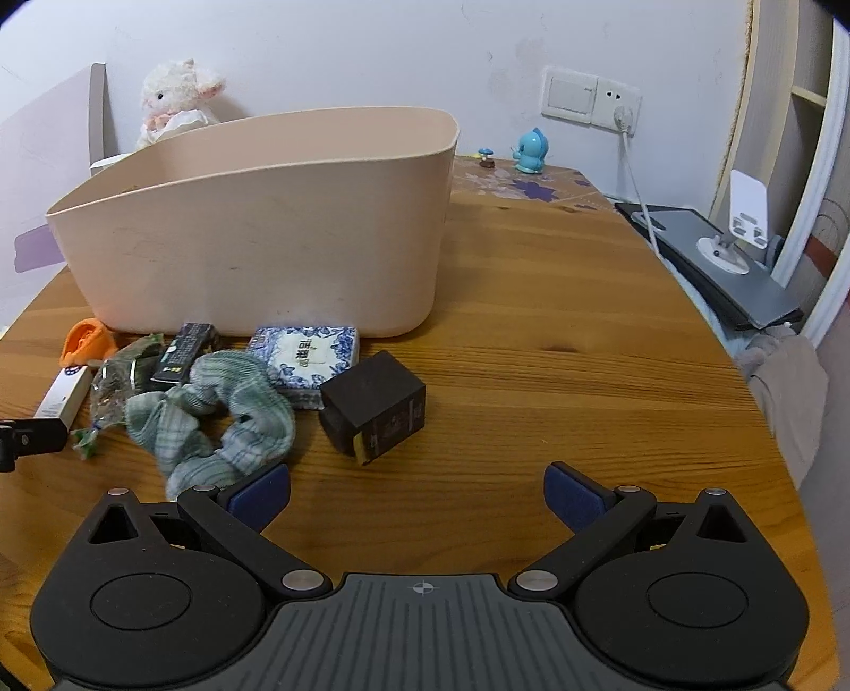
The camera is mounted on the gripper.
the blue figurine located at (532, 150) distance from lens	49.2 cm
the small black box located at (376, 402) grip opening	4.8 cm
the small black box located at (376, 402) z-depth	17.2 cm
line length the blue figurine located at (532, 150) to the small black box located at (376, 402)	49.6 cm
